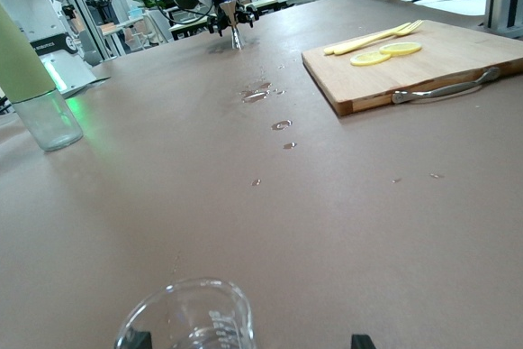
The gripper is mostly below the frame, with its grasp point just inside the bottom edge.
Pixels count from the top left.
The in-plane displacement between the gripper axis and the cutting board at pixel 455,54 amounts to 23.9cm right and 22.7cm up.
The remaining forward travel before the fingers are even with the cutting board at pixel 455,54 is 29.6cm.
